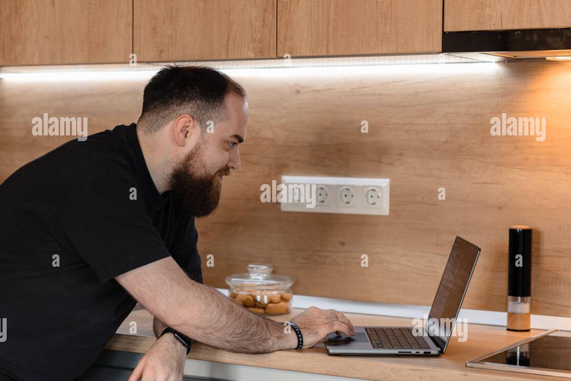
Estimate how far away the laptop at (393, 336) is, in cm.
159.2
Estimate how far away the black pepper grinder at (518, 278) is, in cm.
174.8
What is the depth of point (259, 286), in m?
1.920
